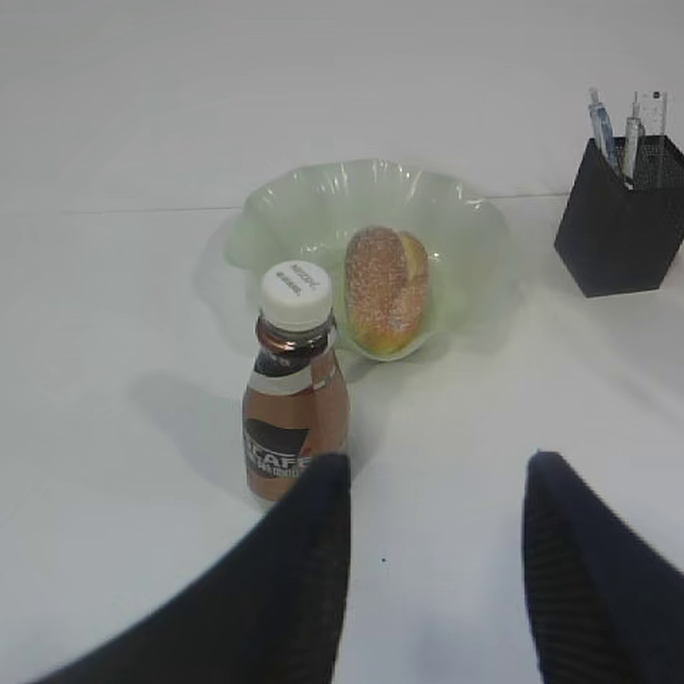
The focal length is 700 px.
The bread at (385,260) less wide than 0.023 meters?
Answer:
No.
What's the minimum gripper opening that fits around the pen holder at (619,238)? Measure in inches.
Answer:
3.7 inches
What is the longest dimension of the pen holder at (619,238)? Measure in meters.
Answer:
My estimate is 0.133 meters.
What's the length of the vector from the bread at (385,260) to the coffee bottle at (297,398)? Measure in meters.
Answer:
0.170 meters
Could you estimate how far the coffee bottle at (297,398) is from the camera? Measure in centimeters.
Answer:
Roughly 34.3 centimeters from the viewpoint.
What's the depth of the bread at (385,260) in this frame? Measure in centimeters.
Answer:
Somewhere near 48.9 centimeters.
